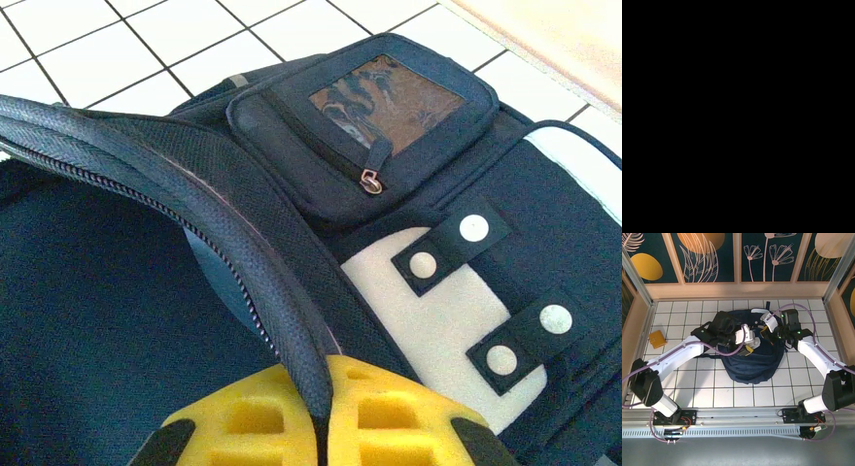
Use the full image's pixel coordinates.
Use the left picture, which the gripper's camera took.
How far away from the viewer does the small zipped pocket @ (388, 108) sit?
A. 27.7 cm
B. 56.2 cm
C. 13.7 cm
A. 27.7 cm
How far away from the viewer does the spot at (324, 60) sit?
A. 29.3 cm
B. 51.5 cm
A. 29.3 cm
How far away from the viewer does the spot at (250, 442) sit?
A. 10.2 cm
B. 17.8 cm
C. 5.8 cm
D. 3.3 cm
C. 5.8 cm
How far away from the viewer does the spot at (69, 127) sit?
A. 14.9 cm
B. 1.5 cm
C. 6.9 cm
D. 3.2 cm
C. 6.9 cm
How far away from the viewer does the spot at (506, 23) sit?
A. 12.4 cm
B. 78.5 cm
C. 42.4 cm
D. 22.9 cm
C. 42.4 cm
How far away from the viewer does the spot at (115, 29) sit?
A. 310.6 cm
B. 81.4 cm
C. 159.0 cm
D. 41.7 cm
D. 41.7 cm
